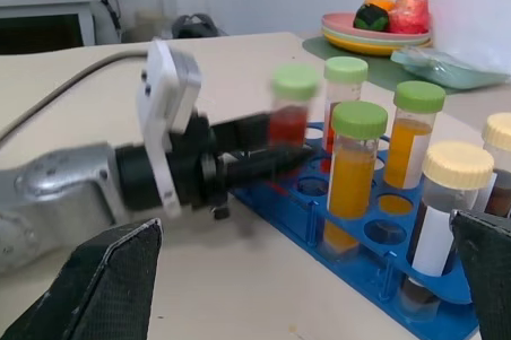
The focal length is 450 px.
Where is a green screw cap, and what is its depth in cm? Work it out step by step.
Pixel: (358, 120)
Endpoints: (332, 120), (387, 120)
Size in pixels = 387 - 332 = 55 px
Real size ≈ 3.3 cm
Distance from the camera = focal length * real size / size in pixels = 450 * 3.3 / 55 = 27.0 cm
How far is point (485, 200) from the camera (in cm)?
27.9
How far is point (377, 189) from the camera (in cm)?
34.0
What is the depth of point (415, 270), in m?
0.272
